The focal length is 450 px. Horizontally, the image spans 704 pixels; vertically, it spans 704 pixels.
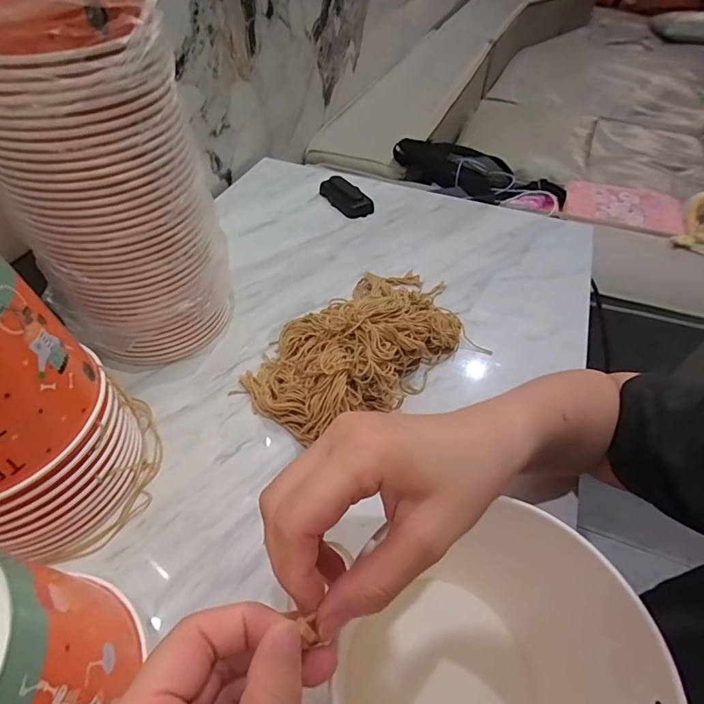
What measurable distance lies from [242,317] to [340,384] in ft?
0.701

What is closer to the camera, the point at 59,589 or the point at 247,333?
the point at 59,589

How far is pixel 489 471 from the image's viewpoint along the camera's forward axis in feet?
0.713

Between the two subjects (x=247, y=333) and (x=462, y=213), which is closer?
(x=247, y=333)

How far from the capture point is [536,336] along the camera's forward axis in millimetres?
548

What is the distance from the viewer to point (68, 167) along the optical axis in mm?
338

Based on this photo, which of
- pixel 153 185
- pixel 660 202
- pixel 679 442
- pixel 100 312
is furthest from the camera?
pixel 660 202

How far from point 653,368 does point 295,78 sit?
0.868 meters

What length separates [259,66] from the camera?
2.585 feet

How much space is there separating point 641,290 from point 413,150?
527mm

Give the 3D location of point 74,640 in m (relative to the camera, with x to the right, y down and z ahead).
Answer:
(-0.152, 0.158, 0.244)

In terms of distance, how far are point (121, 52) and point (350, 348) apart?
29.4 centimetres

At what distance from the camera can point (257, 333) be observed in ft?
1.781

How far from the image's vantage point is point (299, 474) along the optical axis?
20.5 cm

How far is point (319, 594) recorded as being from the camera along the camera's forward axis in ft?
0.638

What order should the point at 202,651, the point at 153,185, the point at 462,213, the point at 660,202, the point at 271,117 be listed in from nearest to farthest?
the point at 202,651 → the point at 153,185 → the point at 462,213 → the point at 271,117 → the point at 660,202

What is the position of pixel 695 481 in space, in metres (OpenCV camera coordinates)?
(0.227, 0.086, 0.295)

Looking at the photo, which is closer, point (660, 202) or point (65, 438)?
point (65, 438)

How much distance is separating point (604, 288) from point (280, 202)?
1.823 feet

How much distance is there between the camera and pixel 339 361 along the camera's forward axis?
414 mm

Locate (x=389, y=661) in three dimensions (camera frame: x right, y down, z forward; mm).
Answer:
(26, 213, 307)

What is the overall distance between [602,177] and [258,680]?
1.496m

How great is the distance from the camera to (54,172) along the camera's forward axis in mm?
341
